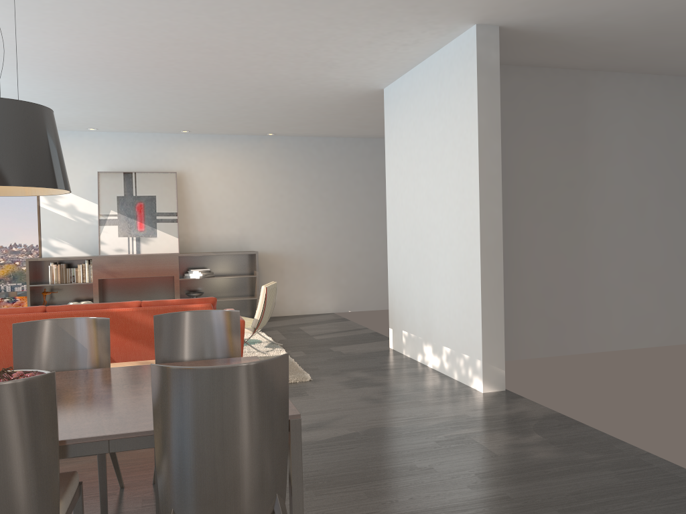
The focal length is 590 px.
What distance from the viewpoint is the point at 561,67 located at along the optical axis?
6.42 m

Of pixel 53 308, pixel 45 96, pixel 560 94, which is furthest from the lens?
pixel 45 96

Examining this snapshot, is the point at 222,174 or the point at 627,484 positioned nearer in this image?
the point at 627,484

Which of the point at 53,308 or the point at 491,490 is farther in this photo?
the point at 53,308

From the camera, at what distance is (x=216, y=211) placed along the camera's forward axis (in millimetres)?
10062

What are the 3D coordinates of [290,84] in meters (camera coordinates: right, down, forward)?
(-0.61, -1.94, 6.87)

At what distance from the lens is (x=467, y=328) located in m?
5.33

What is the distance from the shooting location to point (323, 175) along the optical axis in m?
10.6

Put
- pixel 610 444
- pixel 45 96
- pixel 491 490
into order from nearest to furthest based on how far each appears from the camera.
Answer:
pixel 491 490 → pixel 610 444 → pixel 45 96

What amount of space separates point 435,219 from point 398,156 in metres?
1.19

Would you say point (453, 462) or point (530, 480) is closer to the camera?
point (530, 480)

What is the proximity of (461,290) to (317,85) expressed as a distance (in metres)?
3.08

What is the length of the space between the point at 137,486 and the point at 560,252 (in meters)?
4.93

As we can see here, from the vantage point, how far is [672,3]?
467 cm

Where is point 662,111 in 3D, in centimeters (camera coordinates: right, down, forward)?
(370, -163, 687)

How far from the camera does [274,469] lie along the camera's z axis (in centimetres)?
211

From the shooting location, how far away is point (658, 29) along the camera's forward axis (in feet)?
17.3

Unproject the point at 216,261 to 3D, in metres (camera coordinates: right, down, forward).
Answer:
(-2.12, 0.16, 9.93)

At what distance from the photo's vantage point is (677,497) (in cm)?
304

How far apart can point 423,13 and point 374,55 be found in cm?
114

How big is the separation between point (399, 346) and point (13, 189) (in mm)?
4939

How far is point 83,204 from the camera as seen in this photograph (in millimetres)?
9474

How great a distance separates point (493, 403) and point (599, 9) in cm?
328
